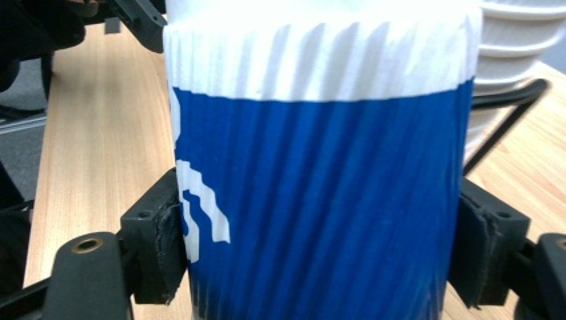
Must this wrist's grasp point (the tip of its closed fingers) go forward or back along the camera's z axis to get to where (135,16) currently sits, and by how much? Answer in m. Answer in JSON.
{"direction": "forward", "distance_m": 0.058}

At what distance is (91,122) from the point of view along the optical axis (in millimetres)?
292

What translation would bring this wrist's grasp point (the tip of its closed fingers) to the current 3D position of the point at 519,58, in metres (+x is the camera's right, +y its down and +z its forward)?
(0.087, -0.048, 0.004)

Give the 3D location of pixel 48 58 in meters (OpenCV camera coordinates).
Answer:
(-0.273, -0.119, 0.337)

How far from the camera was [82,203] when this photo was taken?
0.755 ft

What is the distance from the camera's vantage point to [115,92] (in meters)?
0.325

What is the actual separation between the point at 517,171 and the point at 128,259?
32.1cm

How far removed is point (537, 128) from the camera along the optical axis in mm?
303

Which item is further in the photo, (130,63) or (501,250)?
(130,63)

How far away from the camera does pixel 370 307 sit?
5.6cm

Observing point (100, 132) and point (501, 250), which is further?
point (100, 132)

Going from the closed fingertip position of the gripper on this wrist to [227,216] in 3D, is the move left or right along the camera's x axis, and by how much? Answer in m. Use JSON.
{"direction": "left", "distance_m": 0.019}

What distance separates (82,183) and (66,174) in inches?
0.80

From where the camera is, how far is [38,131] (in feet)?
3.517

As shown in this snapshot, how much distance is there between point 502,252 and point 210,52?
71 millimetres

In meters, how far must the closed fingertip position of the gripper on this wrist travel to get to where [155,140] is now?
0.212

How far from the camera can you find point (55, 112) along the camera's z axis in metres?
0.300

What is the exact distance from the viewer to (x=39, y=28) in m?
0.258

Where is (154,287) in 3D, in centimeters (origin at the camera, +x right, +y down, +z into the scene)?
(-3.1, 3.1, 6.9)

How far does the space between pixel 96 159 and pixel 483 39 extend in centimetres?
29.1

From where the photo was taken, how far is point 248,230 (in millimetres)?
55

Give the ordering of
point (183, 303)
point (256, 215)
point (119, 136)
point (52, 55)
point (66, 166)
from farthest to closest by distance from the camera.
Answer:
1. point (52, 55)
2. point (119, 136)
3. point (66, 166)
4. point (183, 303)
5. point (256, 215)

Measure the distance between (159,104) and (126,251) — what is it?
27.9 cm

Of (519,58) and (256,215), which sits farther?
(519,58)

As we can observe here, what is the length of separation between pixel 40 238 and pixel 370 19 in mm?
265

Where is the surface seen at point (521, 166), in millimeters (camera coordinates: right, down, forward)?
(223, 6, 269)

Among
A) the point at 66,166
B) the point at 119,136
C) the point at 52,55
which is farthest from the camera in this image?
the point at 52,55
